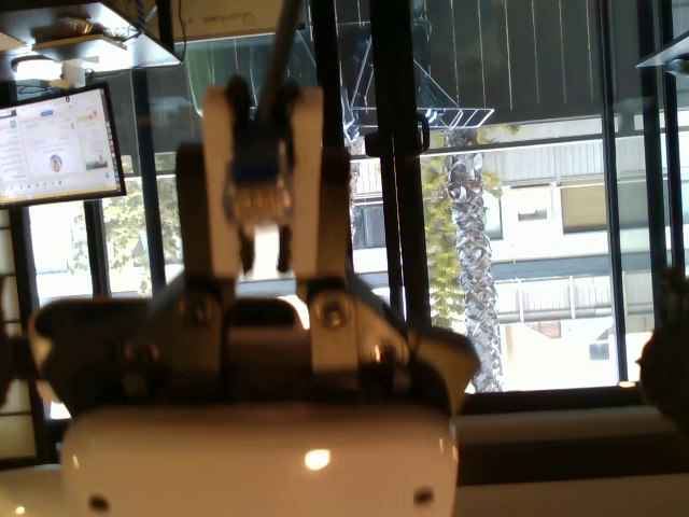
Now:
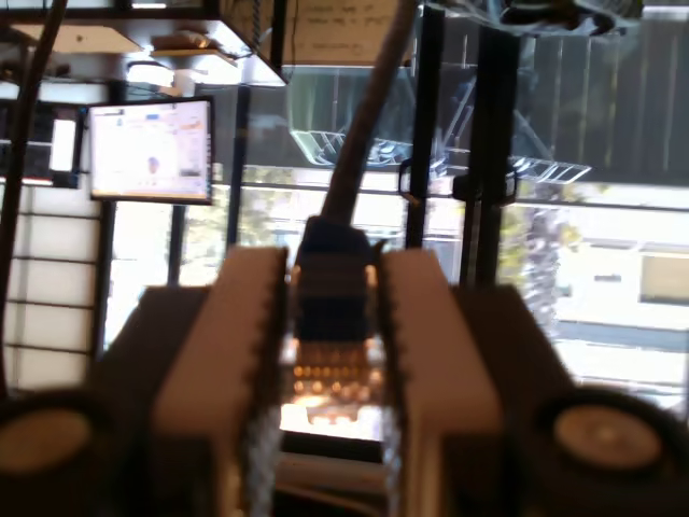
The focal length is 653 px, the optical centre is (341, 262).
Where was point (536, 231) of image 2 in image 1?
[457, 180]
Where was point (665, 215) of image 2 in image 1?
[571, 146]
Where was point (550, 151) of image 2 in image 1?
[455, 99]
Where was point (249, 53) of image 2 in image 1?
[136, 33]
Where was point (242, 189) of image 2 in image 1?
[158, 178]
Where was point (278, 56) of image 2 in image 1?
[168, 34]
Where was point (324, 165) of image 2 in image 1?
hidden
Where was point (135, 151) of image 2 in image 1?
[34, 151]
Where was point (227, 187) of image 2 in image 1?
[140, 178]
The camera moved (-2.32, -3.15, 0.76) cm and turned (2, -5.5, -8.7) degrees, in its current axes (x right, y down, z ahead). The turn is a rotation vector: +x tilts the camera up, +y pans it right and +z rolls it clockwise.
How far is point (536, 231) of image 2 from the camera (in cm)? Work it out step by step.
Match in image 1: (457, 180)
Lens distortion: small
Corrected for the turn = (457, 180) rotated by (-2, 5.5, 8.7) degrees = (532, 225)
Parallax in y = 225 - 231 = -6 px, too small to triangulate
Depth by eye ≈ 264.9 cm
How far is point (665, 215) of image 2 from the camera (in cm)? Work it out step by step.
Match in image 1: (571, 146)
Lens distortion: small
Corrected for the turn = (571, 146) rotated by (-2, 5.5, 8.7) degrees = (657, 207)
Parallax in x = 657 - 665 = -8 px, too small to triangulate
Depth by eye ≈ 250.3 cm
